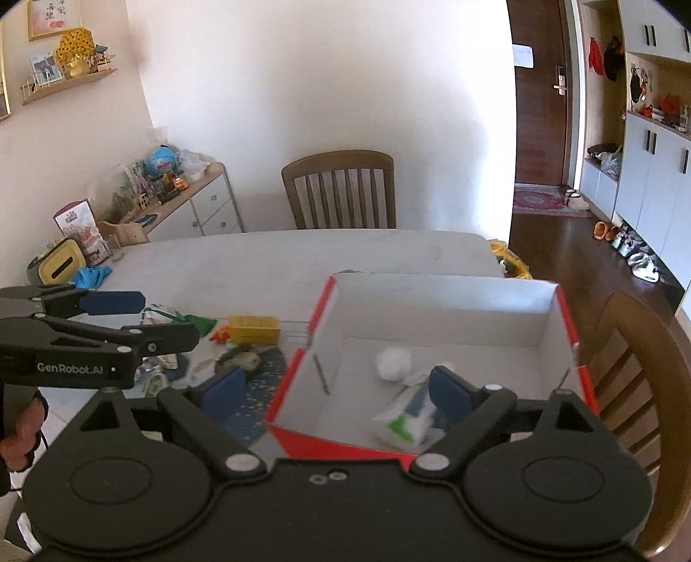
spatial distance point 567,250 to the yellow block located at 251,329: 85 inches.
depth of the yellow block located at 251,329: 17 inches.
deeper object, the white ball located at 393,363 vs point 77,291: The white ball located at 393,363.
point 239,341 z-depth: 17 inches.
